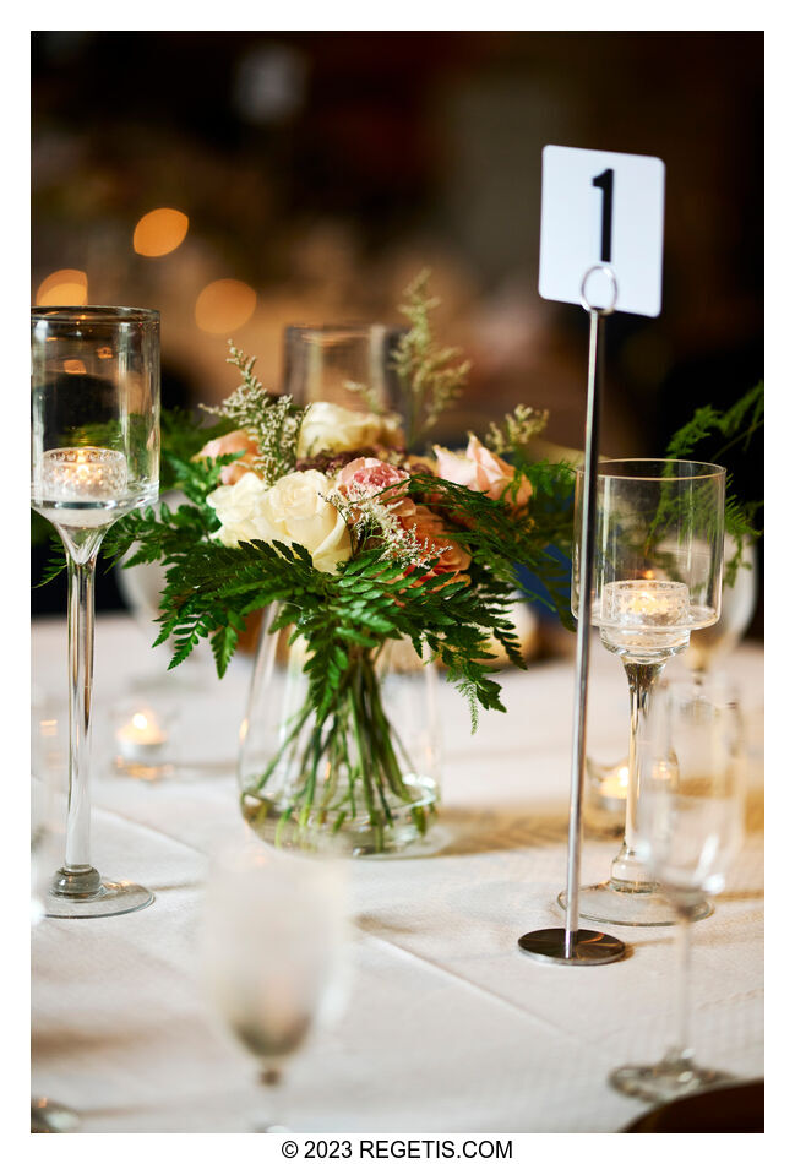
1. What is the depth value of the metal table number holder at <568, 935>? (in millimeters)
Around 1214 mm.
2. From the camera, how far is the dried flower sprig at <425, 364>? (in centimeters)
Close to 146.0 cm.
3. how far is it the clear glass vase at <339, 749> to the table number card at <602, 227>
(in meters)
0.426 m or so.
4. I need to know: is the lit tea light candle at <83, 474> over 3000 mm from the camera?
no
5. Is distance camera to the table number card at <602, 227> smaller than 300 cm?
yes
